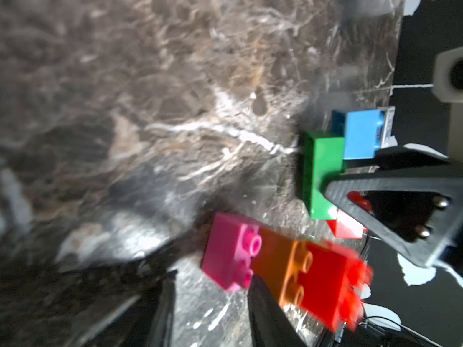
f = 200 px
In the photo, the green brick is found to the right of the gripper.
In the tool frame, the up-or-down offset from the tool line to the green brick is 3.5 cm up.
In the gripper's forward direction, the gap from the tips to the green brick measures 7.5 cm.
